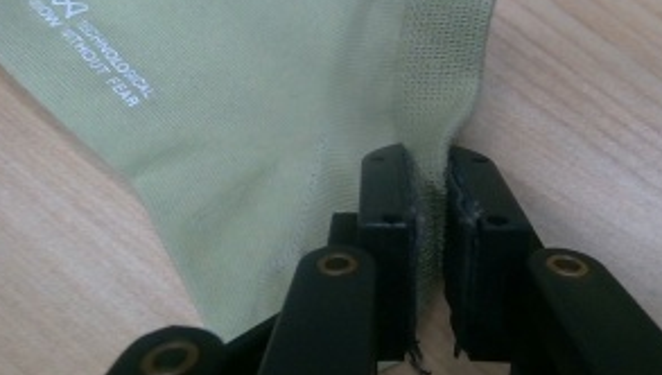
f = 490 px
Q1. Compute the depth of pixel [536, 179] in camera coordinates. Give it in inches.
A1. roughly 4 in

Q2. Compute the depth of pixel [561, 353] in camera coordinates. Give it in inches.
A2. roughly 2 in

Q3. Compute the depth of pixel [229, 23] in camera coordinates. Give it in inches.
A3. roughly 5 in

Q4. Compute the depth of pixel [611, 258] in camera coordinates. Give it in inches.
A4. roughly 4 in

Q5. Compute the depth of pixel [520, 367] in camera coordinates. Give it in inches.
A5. roughly 3 in

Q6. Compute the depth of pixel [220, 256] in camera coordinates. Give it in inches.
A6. roughly 4 in

